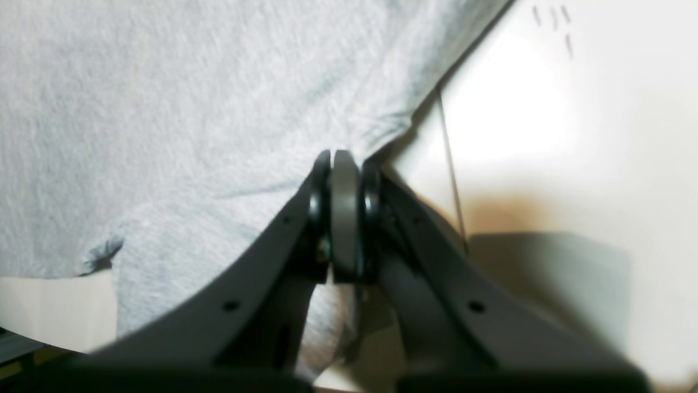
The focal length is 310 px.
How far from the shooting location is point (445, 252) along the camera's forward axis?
72mm

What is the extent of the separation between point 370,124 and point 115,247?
18.9cm

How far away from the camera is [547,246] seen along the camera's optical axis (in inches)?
3.82

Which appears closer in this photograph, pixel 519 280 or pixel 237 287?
pixel 237 287

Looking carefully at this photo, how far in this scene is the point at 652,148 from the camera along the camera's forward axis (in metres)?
0.083

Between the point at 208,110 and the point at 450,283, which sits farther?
the point at 208,110

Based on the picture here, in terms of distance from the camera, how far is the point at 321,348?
12.1 centimetres

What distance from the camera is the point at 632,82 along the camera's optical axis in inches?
3.26

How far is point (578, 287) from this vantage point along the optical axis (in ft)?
0.310

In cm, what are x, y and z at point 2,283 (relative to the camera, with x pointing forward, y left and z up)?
(28.5, 32.1, -8.1)

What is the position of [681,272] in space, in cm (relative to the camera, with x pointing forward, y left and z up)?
(8.3, -9.3, -2.1)

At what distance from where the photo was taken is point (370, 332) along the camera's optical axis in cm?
12.4

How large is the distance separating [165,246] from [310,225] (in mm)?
126

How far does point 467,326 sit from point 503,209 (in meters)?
0.060

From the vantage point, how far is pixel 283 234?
7.9 centimetres

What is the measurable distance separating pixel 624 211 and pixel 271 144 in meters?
0.127

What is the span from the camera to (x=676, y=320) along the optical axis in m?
0.085

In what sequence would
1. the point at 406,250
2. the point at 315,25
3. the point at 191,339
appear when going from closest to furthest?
the point at 191,339 → the point at 406,250 → the point at 315,25

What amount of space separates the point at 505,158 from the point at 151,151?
18.0 centimetres

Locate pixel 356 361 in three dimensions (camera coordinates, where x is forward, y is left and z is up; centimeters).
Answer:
(13.1, -0.3, -7.0)

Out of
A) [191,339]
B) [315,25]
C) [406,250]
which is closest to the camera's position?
[191,339]

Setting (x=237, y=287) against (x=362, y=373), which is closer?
(x=237, y=287)

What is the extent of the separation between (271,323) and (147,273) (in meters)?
0.157
